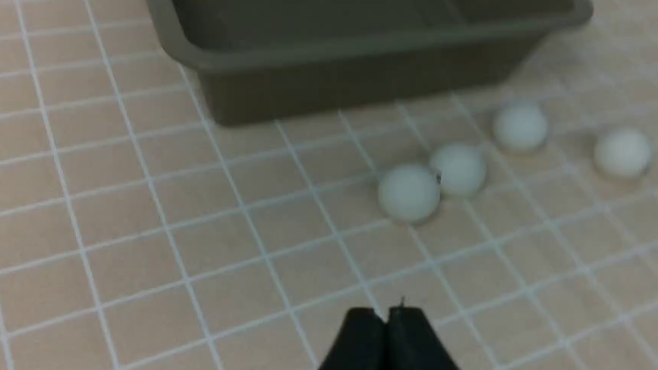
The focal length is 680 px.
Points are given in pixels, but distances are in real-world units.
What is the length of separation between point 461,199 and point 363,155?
76 mm

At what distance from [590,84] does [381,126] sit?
0.217 metres

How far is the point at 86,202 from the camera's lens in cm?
42.2

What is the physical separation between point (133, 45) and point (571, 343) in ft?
1.212

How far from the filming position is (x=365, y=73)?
460mm

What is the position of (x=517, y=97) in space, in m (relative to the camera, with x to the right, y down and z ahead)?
(0.159, -0.074, 0.567)

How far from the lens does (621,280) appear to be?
1.487 ft

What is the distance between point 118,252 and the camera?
0.403 m

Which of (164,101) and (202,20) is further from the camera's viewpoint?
(202,20)

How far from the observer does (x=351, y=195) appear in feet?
1.516

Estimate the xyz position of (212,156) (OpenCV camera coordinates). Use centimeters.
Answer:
(-7.7, -1.9, 46.2)

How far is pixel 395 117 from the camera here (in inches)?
20.47

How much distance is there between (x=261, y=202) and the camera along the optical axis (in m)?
0.444

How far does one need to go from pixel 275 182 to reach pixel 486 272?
15.1 cm

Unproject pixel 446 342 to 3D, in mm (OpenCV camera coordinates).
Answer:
(69, 93, 400)

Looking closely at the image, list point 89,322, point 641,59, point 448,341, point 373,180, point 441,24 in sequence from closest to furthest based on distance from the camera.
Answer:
point 89,322 → point 448,341 → point 373,180 → point 441,24 → point 641,59

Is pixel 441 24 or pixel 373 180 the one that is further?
pixel 441 24

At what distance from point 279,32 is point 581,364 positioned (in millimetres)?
331

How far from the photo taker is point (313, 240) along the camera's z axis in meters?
0.431

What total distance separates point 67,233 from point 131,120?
3.82 inches

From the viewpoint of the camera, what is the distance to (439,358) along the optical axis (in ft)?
0.311

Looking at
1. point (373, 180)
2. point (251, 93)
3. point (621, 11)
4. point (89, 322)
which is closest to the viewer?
point (89, 322)

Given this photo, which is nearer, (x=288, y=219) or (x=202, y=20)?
(x=288, y=219)
